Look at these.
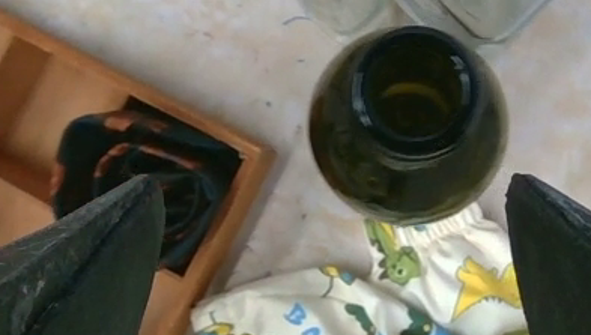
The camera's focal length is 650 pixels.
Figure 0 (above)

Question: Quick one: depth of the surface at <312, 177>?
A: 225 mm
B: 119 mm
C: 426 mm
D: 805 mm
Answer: C

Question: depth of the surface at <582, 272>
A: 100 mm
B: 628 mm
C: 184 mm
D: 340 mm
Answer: A

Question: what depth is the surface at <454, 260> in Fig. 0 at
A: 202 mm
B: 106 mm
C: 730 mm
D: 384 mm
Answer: D

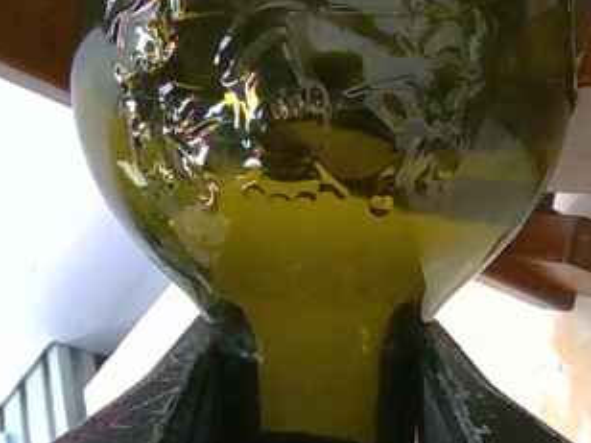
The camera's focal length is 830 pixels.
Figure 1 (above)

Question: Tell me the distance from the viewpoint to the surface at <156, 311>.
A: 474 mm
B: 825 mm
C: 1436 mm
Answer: A

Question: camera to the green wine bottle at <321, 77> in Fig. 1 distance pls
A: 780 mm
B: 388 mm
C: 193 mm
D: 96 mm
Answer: D

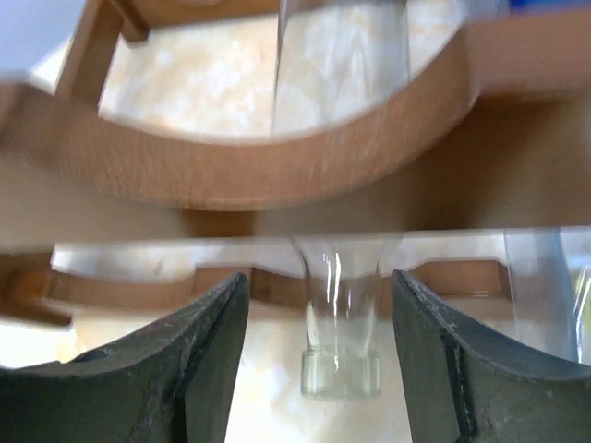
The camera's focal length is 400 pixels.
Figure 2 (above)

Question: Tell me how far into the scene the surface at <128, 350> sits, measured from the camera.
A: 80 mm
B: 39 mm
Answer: A

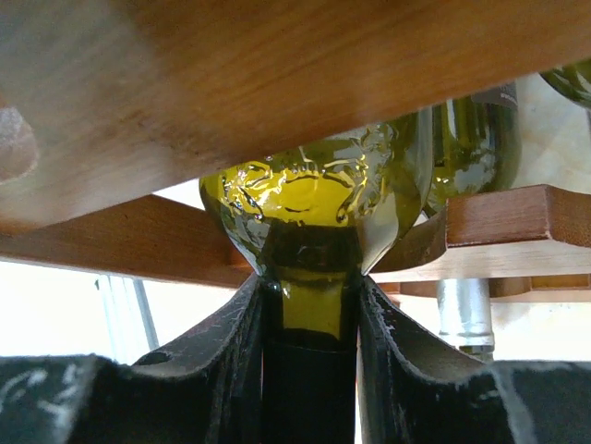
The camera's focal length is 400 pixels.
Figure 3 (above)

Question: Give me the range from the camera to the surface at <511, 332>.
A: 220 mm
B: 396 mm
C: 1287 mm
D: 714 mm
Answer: A

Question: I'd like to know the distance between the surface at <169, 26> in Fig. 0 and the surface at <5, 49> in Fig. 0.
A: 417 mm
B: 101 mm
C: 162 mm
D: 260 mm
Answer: B

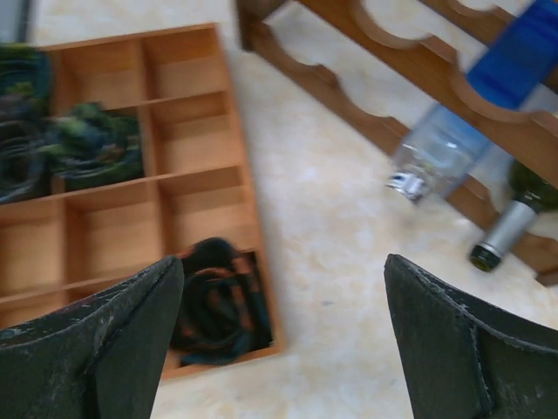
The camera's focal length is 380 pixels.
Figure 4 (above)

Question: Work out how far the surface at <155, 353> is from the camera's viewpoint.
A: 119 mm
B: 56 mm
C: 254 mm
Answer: A

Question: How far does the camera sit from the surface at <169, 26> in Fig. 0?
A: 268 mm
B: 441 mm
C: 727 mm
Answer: B

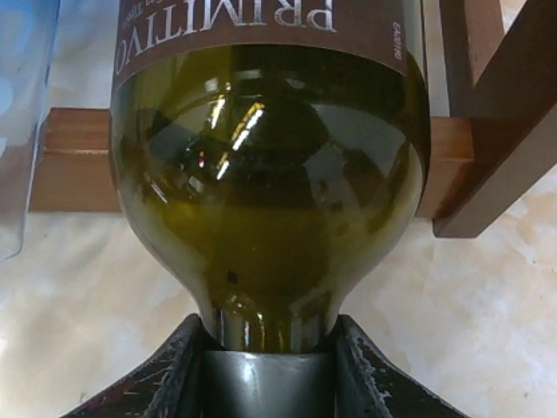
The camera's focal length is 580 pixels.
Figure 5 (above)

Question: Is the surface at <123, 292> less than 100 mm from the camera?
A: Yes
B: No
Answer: B

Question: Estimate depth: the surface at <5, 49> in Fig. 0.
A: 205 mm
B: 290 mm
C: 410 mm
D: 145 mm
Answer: C

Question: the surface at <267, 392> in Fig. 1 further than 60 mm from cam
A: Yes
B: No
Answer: A

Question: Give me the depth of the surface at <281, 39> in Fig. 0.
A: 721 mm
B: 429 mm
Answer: B

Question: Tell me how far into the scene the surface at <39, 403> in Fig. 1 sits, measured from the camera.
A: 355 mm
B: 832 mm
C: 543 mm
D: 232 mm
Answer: C

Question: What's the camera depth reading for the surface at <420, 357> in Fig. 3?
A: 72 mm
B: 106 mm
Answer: A

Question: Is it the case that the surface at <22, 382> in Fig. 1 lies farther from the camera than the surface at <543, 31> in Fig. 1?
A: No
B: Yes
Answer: B

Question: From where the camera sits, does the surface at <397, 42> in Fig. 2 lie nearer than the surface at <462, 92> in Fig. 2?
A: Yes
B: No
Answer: B

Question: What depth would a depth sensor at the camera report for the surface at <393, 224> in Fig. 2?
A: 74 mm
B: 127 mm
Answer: A

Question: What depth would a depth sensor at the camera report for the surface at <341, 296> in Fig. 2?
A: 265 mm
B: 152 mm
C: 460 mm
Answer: B

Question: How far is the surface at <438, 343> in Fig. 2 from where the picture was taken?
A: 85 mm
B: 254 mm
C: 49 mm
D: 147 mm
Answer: A

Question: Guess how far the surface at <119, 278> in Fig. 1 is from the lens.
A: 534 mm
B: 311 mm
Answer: A

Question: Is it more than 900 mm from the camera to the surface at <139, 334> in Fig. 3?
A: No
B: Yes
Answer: A

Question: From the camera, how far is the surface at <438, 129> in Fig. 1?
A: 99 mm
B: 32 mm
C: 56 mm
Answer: A

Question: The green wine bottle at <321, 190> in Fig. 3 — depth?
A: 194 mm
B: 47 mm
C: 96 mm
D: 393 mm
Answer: C

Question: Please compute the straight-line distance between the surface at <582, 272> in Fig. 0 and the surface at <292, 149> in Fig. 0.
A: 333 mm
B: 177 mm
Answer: A

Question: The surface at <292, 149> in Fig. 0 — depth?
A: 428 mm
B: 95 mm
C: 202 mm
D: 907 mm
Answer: A

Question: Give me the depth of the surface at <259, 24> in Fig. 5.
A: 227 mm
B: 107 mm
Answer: B

